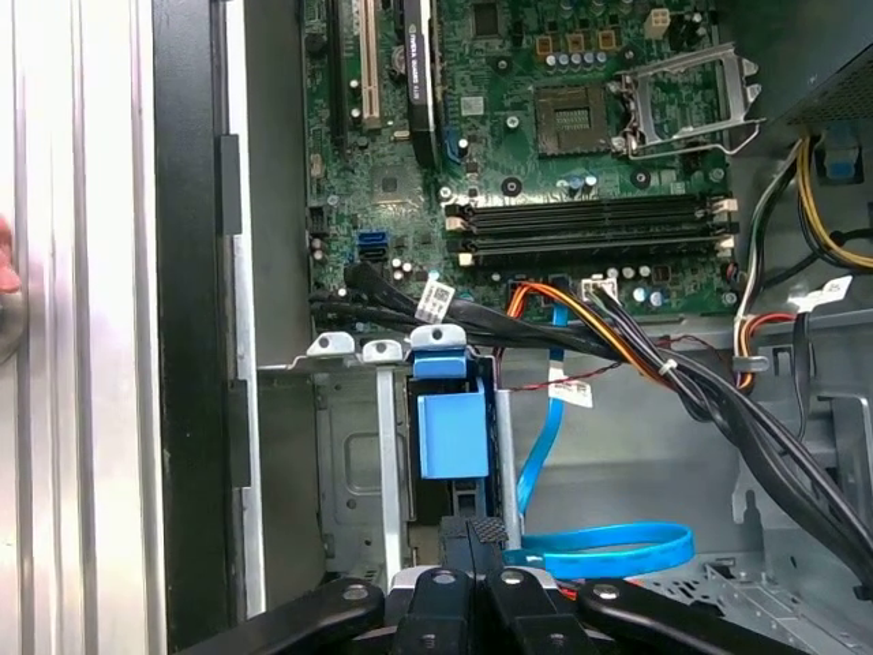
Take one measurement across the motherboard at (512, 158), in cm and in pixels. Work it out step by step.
True span ≈ 24.2 cm
Edge pixels: (308, 158), (726, 158)
Span in the image = 726 - 308 = 418 px
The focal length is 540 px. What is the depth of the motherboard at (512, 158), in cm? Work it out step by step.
Depth = focal length * true span / span in the image = 540 * 24.2 / 418 = 31.3 cm
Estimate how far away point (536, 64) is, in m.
0.32
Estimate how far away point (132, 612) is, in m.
0.33
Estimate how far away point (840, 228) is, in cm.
31.4
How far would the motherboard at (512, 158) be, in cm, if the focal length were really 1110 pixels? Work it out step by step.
Depth = focal length * true span / span in the image = 1110 * 24.2 / 418 = 64.3 cm
